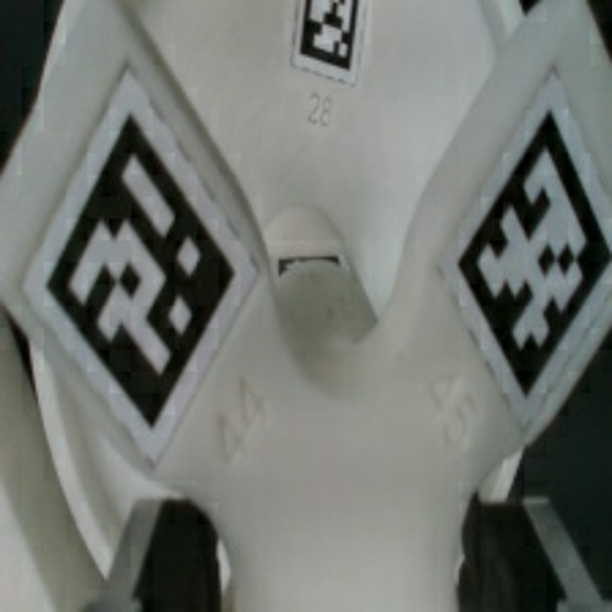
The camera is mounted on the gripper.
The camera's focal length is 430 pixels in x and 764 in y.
The spot at pixel (539, 148) vs the spot at pixel (372, 58): is the first one farther from the camera?
no
how far away is the spot at pixel (561, 337) from the spot at pixel (441, 299)
0.020 meters
Depth to the spot at pixel (534, 454), please.
0.208 meters
Where along the depth axis is the spot at pixel (441, 299), counting from the camera?
0.066 meters
Say whether the spot at pixel (596, 413) sits closer to the lens than the spot at pixel (512, 299) does.
no
How far is the spot at pixel (561, 337) from me, looking through this camera?
0.069 meters
